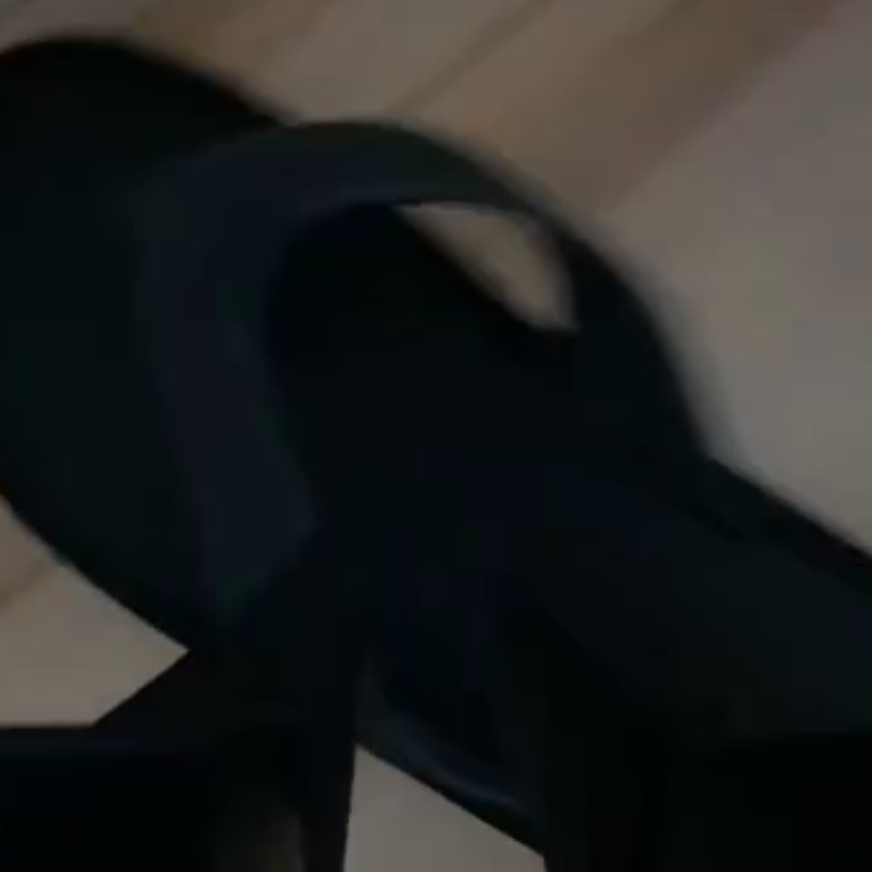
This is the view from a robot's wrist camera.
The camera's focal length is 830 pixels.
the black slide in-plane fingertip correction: Left: 35 mm, up: 2 mm.
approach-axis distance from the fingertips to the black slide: 79 mm.
